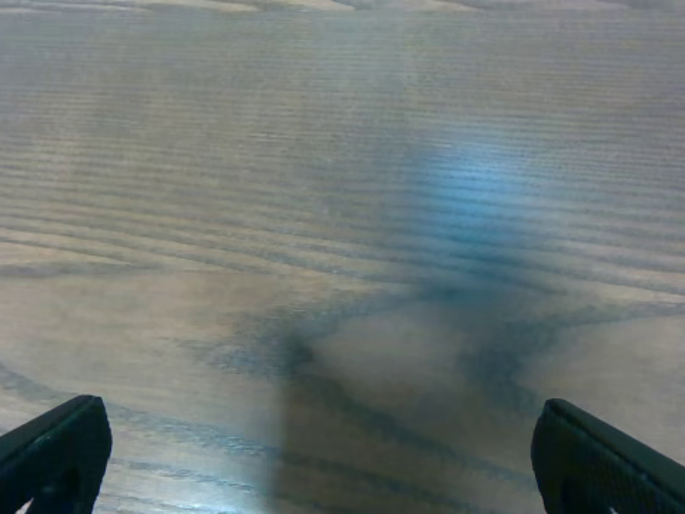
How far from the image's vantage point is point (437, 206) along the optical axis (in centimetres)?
22.8

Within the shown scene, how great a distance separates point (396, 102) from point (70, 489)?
23.0 centimetres

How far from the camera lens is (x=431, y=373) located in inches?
7.71

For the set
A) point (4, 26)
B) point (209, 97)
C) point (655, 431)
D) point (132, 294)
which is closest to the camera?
point (655, 431)

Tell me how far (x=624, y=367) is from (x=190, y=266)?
19.4cm

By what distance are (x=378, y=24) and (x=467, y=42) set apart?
5.3 centimetres

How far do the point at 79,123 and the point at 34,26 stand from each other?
0.10m

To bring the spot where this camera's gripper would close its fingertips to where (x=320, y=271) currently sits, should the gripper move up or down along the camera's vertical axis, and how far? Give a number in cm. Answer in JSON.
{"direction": "up", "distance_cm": 2.7}

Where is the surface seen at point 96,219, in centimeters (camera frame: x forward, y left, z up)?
(23.4, 12.9, 2.0)

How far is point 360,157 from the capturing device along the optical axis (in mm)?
242

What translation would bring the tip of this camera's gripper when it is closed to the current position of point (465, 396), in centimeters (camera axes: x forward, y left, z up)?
(9.7, -5.7, -2.3)

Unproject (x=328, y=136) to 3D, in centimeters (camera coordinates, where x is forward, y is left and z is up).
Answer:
(24.8, 0.8, 6.5)

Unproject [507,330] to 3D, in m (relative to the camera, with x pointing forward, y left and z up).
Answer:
(0.202, -0.070, -0.031)

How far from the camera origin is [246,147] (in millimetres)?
248

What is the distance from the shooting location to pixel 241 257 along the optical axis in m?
0.22

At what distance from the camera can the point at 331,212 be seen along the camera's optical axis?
0.23 metres

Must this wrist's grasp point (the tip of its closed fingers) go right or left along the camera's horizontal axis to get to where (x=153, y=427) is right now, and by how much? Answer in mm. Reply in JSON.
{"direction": "left", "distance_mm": 74}

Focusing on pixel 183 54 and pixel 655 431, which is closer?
pixel 655 431

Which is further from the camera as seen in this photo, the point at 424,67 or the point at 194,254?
the point at 424,67

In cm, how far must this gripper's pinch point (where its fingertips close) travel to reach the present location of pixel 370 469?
10.1

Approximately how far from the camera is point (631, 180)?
22.9cm

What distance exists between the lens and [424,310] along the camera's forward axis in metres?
0.21

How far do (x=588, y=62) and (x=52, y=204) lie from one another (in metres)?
0.30

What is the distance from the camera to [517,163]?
23.6cm

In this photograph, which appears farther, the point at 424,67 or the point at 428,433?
the point at 424,67

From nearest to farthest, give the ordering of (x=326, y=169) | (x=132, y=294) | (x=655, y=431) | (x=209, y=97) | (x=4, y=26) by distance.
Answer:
(x=655, y=431)
(x=132, y=294)
(x=326, y=169)
(x=209, y=97)
(x=4, y=26)

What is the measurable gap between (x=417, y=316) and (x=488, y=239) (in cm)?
5.1
